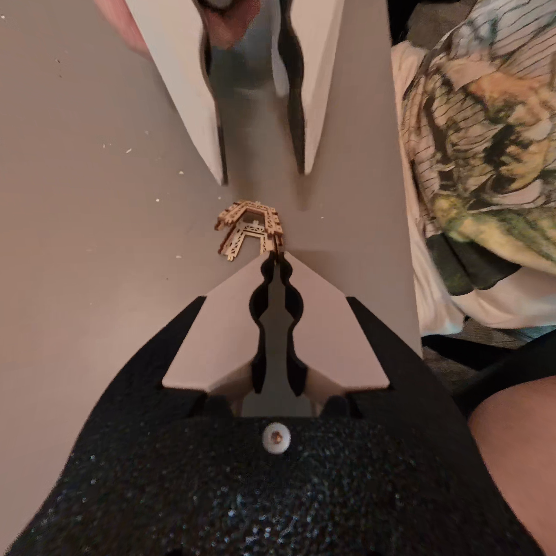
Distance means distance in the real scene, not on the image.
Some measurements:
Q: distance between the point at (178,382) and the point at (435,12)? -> 213.4 cm
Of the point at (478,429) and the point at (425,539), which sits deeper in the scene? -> the point at (478,429)
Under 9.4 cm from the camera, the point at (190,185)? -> no
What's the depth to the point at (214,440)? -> 4.9 cm
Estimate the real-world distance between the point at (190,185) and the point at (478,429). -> 27.5 cm
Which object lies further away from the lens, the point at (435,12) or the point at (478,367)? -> the point at (435,12)
